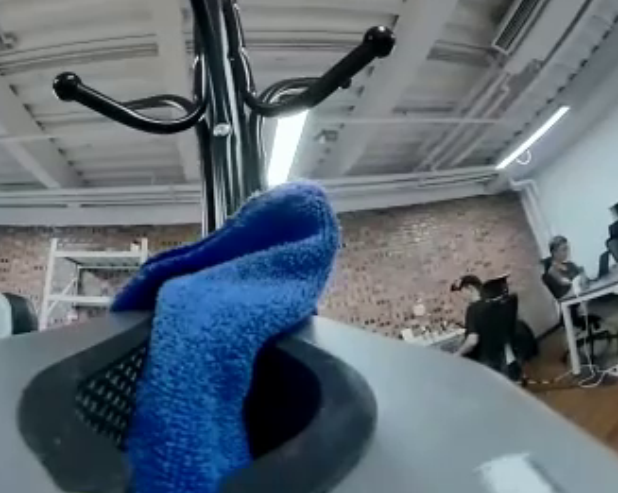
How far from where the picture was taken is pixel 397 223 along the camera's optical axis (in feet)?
13.410

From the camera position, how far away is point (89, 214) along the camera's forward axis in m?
2.848

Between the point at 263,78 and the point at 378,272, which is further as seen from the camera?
the point at 378,272

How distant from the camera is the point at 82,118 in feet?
6.148

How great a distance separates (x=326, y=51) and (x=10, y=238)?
431.1cm

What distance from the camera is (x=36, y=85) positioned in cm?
134.7

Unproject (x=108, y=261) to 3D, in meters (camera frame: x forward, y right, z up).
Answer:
(2.538, -2.017, -0.271)

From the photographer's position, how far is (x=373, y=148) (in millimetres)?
3575

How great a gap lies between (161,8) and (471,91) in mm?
3174

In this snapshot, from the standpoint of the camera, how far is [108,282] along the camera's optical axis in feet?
9.163

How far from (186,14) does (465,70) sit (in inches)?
107.08

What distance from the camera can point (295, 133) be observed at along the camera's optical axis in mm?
1934

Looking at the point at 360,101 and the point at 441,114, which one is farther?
the point at 441,114

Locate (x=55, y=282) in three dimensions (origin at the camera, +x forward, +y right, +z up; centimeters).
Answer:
(241.7, -267.1, -59.6)

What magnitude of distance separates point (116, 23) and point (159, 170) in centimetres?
210.1

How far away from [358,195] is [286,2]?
2718 mm

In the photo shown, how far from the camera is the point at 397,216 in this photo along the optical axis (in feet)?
13.548

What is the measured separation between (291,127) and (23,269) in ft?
11.720

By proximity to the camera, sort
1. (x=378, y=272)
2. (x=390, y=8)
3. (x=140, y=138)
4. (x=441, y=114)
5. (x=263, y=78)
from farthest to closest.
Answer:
(x=378, y=272), (x=441, y=114), (x=140, y=138), (x=263, y=78), (x=390, y=8)

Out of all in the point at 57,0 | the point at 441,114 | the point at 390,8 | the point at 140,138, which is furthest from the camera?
the point at 441,114

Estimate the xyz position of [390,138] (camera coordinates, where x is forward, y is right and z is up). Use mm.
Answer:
(3440, 1041, 1244)

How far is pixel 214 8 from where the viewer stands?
235 millimetres
